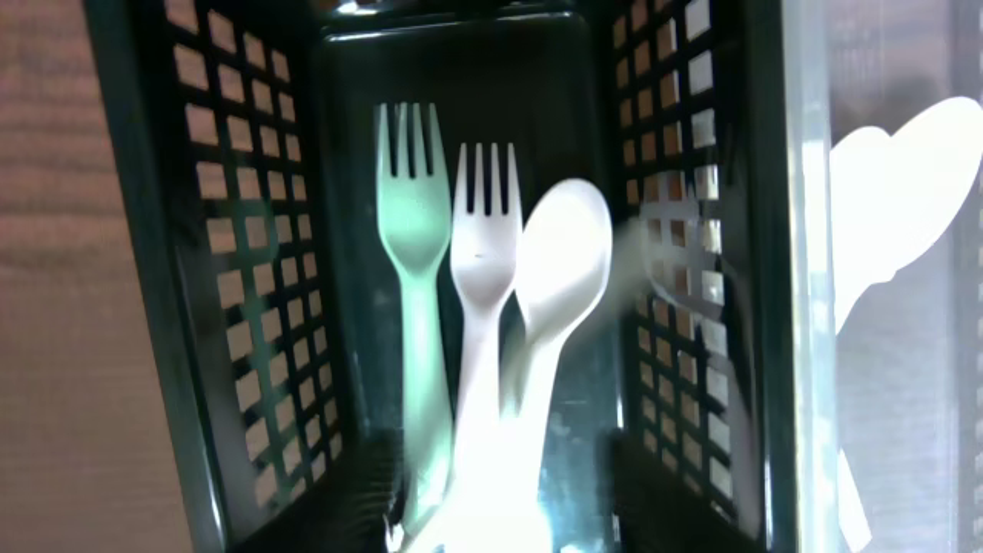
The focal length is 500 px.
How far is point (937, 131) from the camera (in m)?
0.176
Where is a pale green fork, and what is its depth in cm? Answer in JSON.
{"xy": [410, 197], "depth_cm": 17.0}
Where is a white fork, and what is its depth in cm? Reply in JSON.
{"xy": [486, 235], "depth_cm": 17.0}
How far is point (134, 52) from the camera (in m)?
0.090
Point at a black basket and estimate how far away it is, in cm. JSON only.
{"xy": [243, 79], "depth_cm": 12.6}
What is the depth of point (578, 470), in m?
0.190
